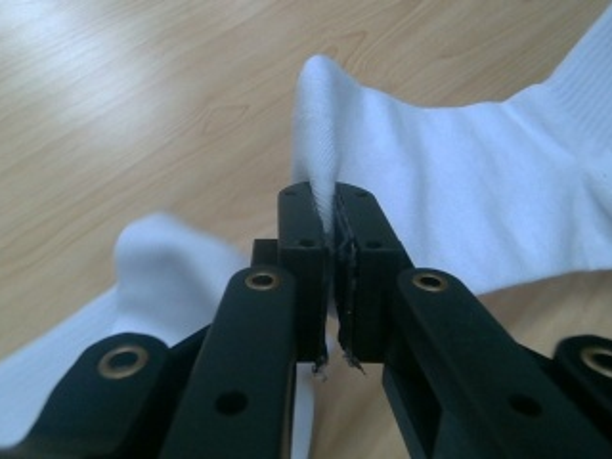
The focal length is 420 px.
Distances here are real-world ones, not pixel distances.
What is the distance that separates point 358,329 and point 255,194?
0.129m

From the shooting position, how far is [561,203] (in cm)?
16.7

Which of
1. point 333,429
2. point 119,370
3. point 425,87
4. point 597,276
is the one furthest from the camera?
point 425,87

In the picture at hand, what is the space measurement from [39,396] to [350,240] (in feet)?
0.459

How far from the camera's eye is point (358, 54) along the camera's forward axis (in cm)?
25.8

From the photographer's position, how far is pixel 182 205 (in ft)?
0.655

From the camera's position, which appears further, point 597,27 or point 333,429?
point 597,27

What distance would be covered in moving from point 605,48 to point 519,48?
75 millimetres

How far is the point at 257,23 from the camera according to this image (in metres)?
0.272

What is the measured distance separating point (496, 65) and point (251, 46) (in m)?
0.152

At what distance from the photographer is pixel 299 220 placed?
9.5cm

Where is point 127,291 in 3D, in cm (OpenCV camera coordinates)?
(-7.2, 2.5, 16.3)

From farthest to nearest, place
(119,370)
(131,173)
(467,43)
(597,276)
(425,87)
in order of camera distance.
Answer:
(467,43) > (425,87) > (131,173) > (597,276) > (119,370)

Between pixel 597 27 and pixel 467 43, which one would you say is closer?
pixel 597 27

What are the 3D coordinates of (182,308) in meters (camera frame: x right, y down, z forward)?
(-0.049, 0.031, 0.163)

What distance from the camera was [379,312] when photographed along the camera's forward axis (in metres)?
0.085

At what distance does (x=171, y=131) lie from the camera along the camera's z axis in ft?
0.732

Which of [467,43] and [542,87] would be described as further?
[467,43]

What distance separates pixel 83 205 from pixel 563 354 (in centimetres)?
20.3

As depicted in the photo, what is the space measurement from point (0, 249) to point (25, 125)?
0.257 feet

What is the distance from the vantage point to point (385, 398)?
0.160m

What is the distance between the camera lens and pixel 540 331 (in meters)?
0.174

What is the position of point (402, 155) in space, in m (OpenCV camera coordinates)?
(0.036, -0.027, 0.156)
